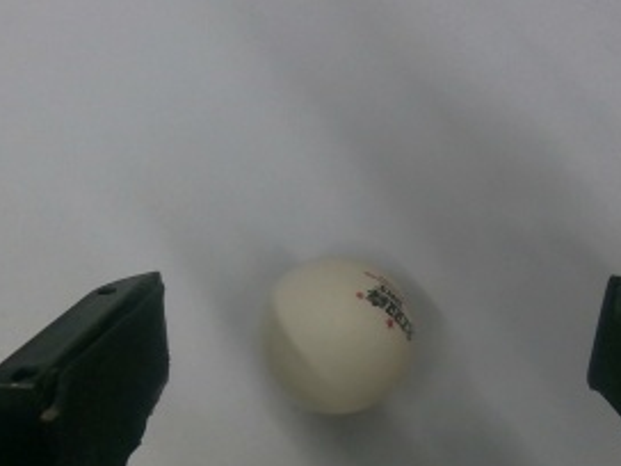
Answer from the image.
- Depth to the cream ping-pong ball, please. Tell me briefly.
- 11.4 cm or so.
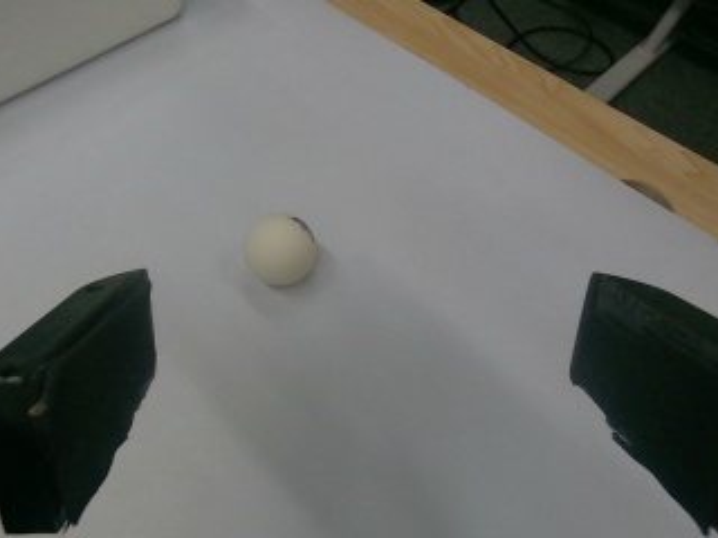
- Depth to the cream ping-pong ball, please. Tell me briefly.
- 25.4 cm or so.
